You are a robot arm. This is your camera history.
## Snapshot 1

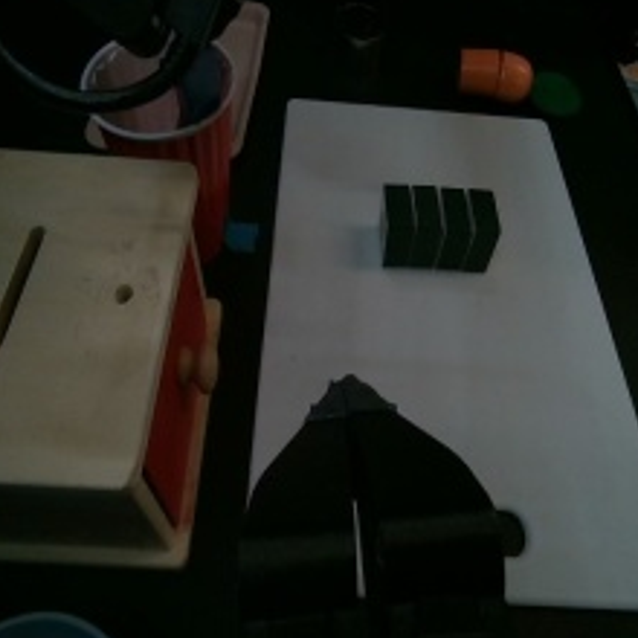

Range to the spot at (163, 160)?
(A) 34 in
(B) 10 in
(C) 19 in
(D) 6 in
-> B
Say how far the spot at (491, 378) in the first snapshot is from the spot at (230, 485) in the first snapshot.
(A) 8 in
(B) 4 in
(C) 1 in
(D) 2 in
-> A
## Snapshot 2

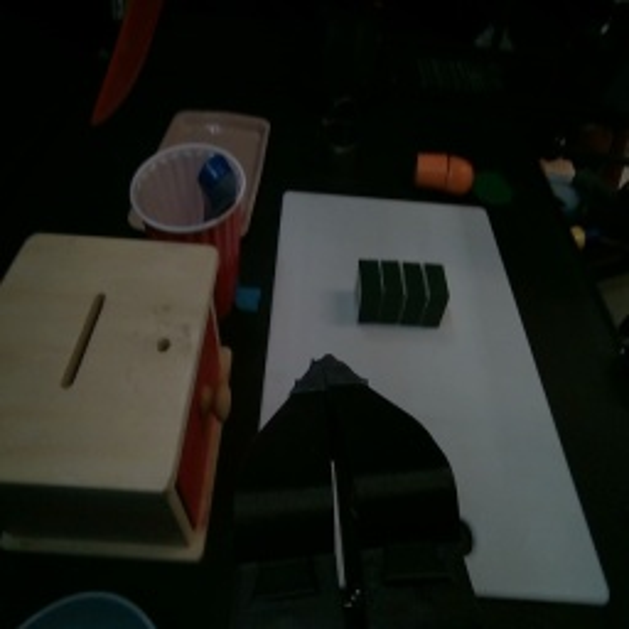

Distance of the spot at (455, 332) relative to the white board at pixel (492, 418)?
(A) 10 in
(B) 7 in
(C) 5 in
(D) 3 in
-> D
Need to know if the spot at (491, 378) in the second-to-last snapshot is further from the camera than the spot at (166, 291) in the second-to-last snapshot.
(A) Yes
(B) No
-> A
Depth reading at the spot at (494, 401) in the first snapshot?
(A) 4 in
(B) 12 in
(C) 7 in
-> B
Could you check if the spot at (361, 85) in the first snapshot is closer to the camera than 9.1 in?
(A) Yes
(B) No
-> B
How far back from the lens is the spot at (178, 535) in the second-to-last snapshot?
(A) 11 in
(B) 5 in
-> A
